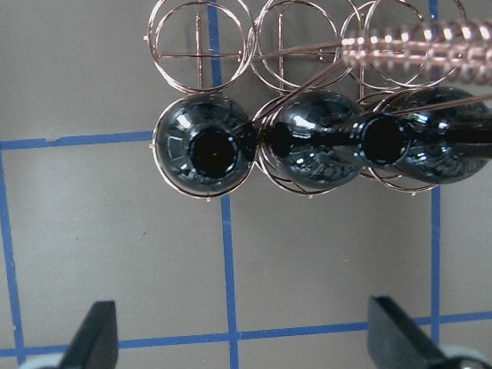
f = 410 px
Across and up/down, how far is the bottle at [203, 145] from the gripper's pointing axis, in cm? left: 1.5 centimetres; up: 6.0 centimetres
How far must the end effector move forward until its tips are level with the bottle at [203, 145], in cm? approx. 4.3 centimetres
